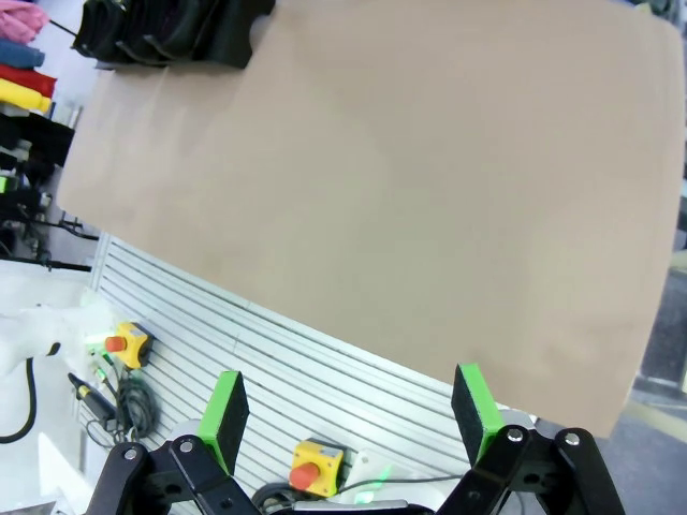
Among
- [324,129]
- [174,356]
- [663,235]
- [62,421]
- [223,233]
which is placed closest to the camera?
[663,235]

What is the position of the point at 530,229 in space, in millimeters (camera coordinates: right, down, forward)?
(219, -43, 420)

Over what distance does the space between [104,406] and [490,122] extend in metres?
1.02

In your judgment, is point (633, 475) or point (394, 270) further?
point (633, 475)

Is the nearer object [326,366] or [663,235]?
[663,235]

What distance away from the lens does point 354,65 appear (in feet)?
1.70

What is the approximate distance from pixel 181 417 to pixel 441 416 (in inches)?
21.28

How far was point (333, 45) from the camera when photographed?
1.751 ft

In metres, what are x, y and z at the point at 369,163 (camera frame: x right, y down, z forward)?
(0.035, -0.134, 0.498)

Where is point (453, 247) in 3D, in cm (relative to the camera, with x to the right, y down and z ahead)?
(13.1, -2.2, 45.2)

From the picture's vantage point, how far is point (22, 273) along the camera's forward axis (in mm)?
1502

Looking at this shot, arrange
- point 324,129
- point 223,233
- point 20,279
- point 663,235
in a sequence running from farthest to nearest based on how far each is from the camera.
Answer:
point 20,279 > point 223,233 > point 324,129 > point 663,235

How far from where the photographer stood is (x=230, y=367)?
711 mm

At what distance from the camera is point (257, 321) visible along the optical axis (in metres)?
0.69

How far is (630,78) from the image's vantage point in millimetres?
375

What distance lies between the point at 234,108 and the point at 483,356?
0.53 metres

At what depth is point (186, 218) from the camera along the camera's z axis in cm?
60.6

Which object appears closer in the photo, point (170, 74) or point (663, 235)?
point (663, 235)

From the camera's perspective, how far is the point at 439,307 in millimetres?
452

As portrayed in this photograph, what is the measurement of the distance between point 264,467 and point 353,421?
8.51 inches

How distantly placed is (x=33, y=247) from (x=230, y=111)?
2742 millimetres

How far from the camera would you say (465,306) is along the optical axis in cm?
44.1

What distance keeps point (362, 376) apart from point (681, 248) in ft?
4.00
